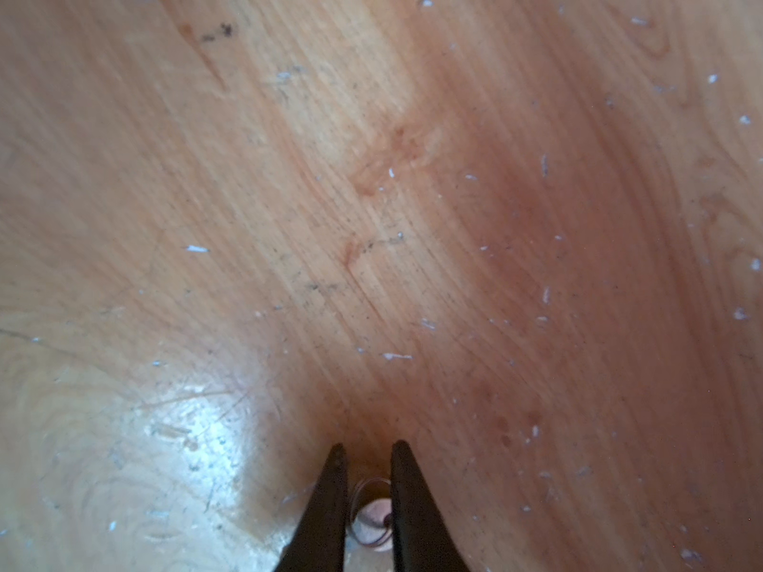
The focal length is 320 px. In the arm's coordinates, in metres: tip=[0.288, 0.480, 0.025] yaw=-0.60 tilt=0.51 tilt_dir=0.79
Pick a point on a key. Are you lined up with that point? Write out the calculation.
Key: pixel (372, 517)
Spot straight below the gripper: (366, 450)
Gap right in the image ≈ 0.001 m
Gap up in the image ≈ -0.020 m
Image right, in the arm's axes = (cos(yaw), sin(yaw)) = (cos(-0.60), sin(-0.60)) = (0.825, -0.565)
Image up, in the arm's axes = (-sin(yaw), cos(yaw)) = (0.565, 0.825)
Move = gap right × image right + gap up × image up = 0.001 × (0.825, -0.565) + (-0.020) × (0.565, 0.825) = (-0.010, -0.017) m
Goal = tip + move = (0.288, 0.480) + (-0.010, -0.017) = (0.278, 0.463) m
Length of the move = √((-0.010)² + (-0.017)²) = 0.01972 m
Lined up (within 0.02 m)? 0.01972 < 0.02, so yes
